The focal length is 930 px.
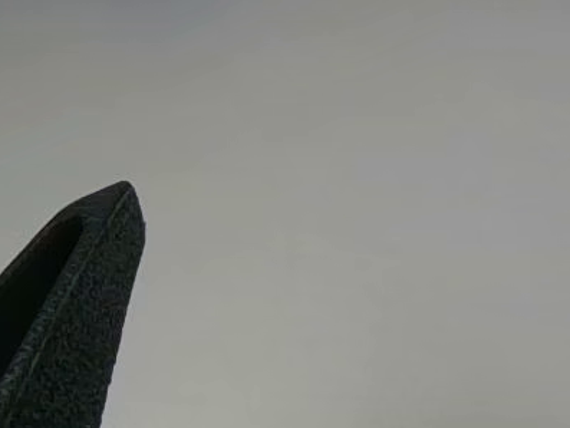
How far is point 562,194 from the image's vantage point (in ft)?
1.045

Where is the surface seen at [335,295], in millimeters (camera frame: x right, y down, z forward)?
(17, 26, 301)

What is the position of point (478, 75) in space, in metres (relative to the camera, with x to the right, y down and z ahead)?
(0.083, -0.059, 0.387)

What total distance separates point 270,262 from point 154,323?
43mm

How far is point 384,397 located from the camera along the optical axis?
10.46 inches

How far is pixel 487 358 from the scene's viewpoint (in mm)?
269

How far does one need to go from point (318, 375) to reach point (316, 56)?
0.187m

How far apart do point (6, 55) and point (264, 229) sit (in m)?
0.197

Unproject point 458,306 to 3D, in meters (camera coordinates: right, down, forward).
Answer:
(0.055, 0.029, 0.287)

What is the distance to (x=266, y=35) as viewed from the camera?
0.442 metres

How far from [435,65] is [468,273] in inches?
5.16

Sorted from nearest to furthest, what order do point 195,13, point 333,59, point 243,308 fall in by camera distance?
point 243,308 → point 333,59 → point 195,13

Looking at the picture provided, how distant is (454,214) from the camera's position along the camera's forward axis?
1.051 ft

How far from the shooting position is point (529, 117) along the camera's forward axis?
35.9 cm

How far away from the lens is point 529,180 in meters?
0.329

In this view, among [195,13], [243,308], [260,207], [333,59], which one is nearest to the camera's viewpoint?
[243,308]

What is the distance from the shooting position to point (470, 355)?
27.1 centimetres

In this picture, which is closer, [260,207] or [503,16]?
[260,207]

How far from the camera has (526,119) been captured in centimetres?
35.7

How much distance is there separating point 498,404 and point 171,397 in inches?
3.80

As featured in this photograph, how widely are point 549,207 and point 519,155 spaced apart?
3.2 centimetres

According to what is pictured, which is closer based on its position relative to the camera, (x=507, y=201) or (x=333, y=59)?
(x=507, y=201)
